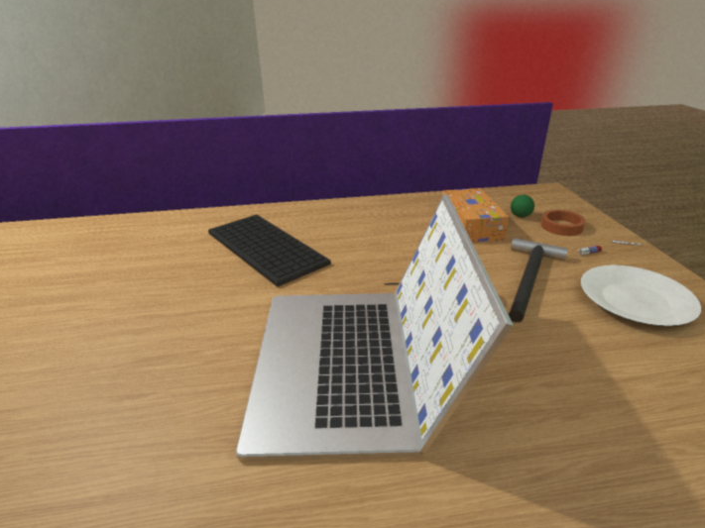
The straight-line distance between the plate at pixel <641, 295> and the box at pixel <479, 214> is 35 cm.
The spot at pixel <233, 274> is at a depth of 92 cm.
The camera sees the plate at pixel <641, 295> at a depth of 83 cm.
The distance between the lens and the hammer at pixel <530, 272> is 86 cm.
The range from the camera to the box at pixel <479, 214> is 101 cm.
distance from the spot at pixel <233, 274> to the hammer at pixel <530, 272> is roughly 58 cm
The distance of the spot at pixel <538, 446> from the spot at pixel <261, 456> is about 34 cm.
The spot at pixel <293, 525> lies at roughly 49 cm from the camera.
